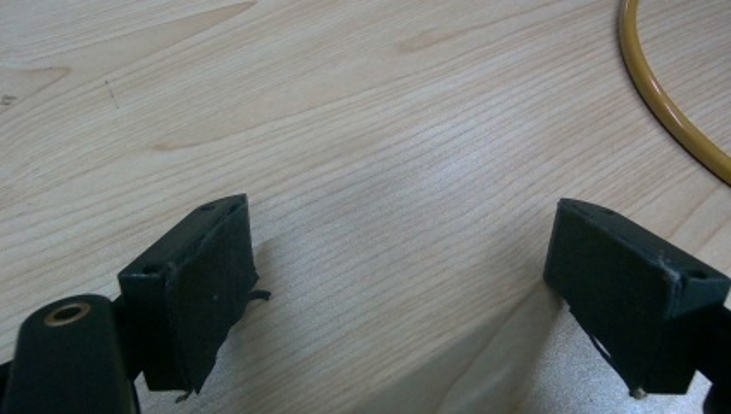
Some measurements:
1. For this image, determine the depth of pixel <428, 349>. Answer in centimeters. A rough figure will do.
The distance from the camera to pixel <428, 349> is 12 centimeters.
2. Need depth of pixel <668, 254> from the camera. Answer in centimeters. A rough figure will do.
Measured from the camera, pixel <668, 254> is 7 centimeters away.
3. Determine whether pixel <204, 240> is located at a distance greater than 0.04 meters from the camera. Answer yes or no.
Yes.
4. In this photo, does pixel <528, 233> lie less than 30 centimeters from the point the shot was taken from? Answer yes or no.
Yes.
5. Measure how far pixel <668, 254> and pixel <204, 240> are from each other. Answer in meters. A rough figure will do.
distance from pixel <668, 254> to pixel <204, 240> is roughly 0.09 meters
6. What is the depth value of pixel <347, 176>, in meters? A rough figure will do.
Looking through the camera, pixel <347, 176> is about 0.15 meters away.
